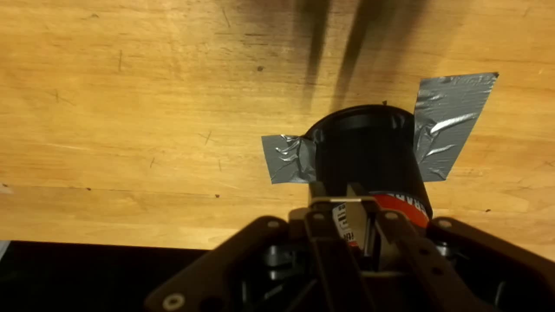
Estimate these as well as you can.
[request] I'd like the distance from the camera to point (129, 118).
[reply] 25.2 centimeters.
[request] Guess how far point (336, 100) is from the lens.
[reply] 23.6 centimeters.
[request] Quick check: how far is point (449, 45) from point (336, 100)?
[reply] 7.9 centimeters.
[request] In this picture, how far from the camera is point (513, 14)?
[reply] 18.1 centimeters.
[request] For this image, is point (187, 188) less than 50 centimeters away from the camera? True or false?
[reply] True.
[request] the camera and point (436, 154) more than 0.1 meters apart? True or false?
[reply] True.
